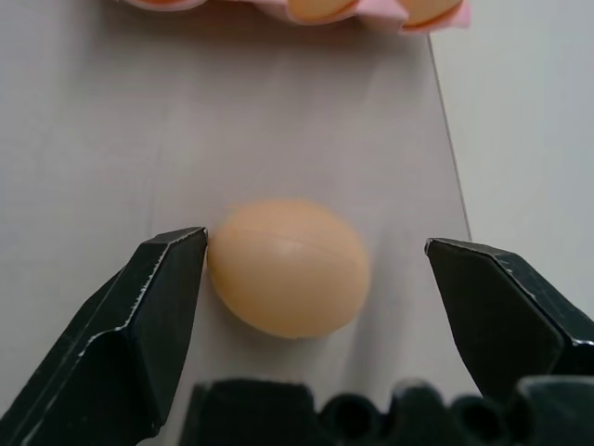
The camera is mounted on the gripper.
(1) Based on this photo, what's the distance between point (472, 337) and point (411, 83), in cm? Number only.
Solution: 11.6
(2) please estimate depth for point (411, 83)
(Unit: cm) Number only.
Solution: 15.7
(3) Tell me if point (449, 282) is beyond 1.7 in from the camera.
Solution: Yes
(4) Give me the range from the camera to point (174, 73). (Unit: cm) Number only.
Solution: 11.9
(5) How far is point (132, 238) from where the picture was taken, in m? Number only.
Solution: 0.107
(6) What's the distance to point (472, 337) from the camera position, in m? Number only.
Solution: 0.079
